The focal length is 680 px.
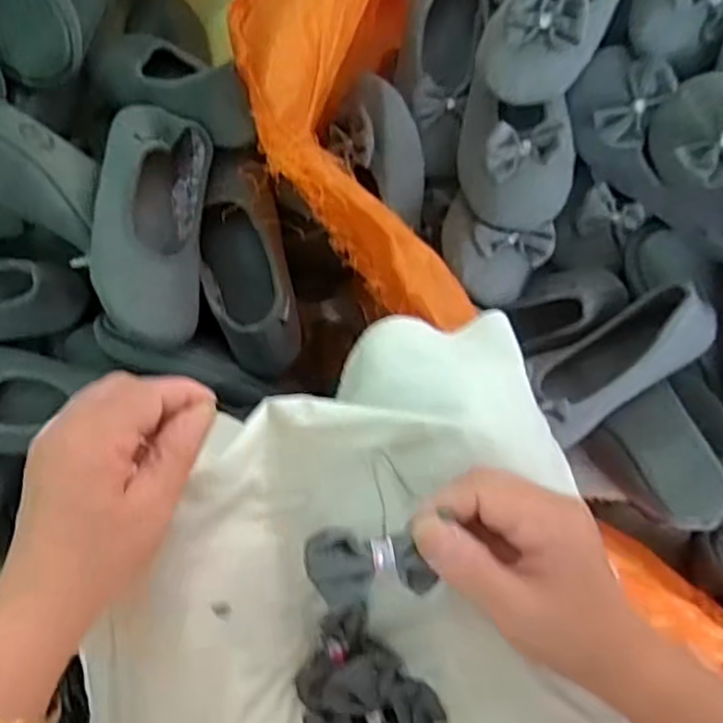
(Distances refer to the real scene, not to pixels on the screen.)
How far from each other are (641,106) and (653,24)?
6.8 centimetres

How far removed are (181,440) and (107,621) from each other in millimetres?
125

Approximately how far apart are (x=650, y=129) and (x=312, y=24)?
323mm

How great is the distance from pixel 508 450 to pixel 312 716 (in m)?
0.195

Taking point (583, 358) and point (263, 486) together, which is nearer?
point (263, 486)

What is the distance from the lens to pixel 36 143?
0.596m

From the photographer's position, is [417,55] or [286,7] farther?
[417,55]

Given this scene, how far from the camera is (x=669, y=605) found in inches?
23.34

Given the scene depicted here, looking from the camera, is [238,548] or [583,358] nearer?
[238,548]

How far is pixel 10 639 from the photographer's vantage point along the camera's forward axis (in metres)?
0.262

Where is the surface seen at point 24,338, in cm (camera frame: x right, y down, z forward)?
(-33.7, -2.2, 64.3)

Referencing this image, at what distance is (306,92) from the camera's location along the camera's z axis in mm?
620

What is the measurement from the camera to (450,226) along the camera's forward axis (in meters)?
0.709

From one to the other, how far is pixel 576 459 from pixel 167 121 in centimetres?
51.1

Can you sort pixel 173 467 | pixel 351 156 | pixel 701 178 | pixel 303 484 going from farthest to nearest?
pixel 351 156, pixel 701 178, pixel 303 484, pixel 173 467

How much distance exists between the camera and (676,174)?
26.98 inches

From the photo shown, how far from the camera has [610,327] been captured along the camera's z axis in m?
0.688

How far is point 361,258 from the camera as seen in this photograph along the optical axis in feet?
1.980

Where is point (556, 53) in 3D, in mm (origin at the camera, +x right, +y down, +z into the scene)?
(164, -267, 666)

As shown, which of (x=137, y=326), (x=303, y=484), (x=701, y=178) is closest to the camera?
(x=303, y=484)

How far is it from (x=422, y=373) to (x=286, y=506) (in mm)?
113

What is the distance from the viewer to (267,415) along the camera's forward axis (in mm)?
407

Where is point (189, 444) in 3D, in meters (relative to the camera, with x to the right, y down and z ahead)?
(-0.083, 0.040, 0.317)
